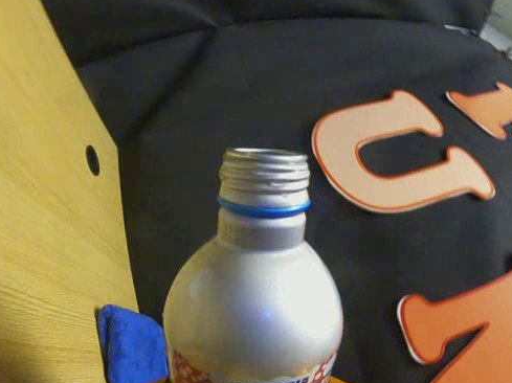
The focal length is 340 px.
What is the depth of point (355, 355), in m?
0.38
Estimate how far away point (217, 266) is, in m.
0.09
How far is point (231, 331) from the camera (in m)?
0.09
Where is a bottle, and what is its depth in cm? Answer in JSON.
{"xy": [250, 323], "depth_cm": 8.6}
